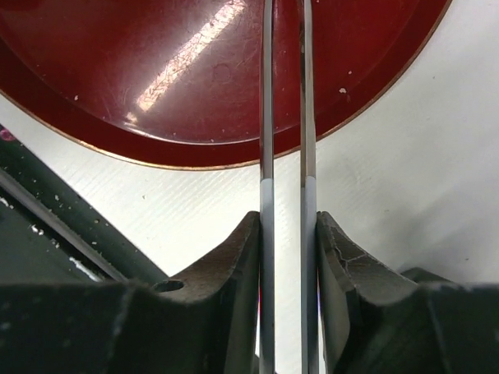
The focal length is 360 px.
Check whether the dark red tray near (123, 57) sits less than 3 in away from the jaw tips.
No

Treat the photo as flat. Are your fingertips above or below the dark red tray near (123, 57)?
Below

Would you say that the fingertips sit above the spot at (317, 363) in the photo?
Yes

